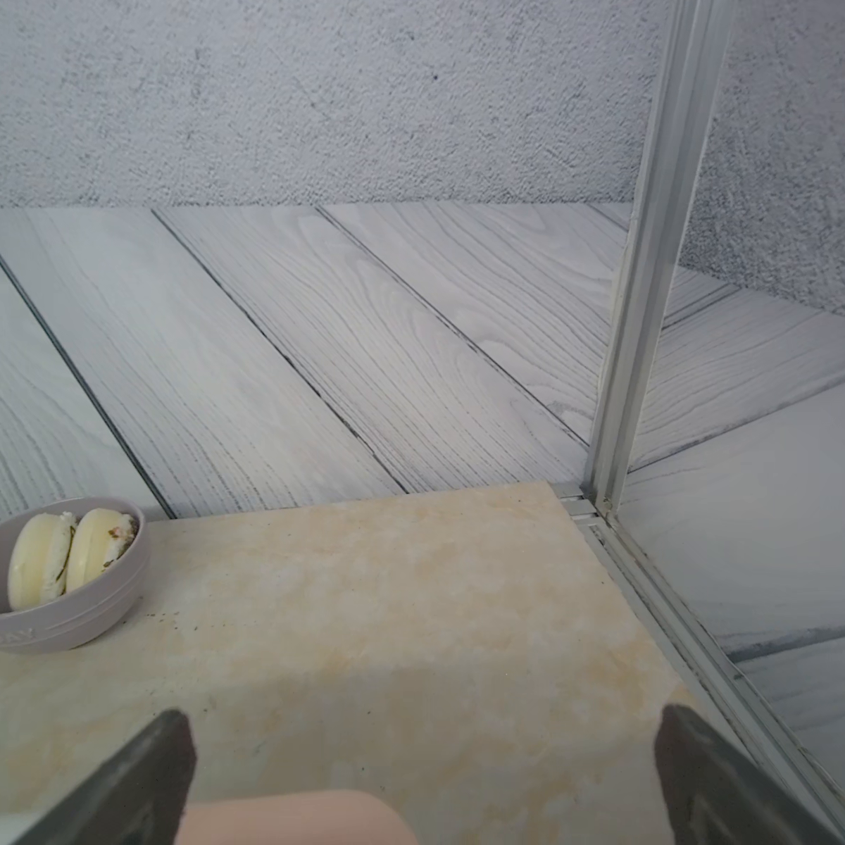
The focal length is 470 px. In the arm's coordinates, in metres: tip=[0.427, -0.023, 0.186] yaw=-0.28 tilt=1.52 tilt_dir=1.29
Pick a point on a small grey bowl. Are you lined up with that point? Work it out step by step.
Small grey bowl: pixel (63, 623)
Where the gripper would land if lowered straight down: below the image
Offset right in the image ≈ -0.218 m
Offset up in the image ≈ 0.137 m
Image right, in the arm's axes = (cos(yaw), sin(yaw)) = (cos(-0.28), sin(-0.28)) = (0.961, -0.276)
Image up, in the arm's axes = (-sin(yaw), cos(yaw)) = (0.276, 0.961)
Move = offset right · image right + offset up · image up = -0.218 · (0.961, -0.276) + 0.137 · (0.276, 0.961) = (-0.172, 0.192) m
Goal = tip + move = (0.427, -0.023) + (-0.172, 0.192) = (0.255, 0.169) m
Length of the move = √((-0.172)² + 0.192²) = 0.258 m
Lined up (within 0.02 m)? 0.258 ≥ 0.02, so no
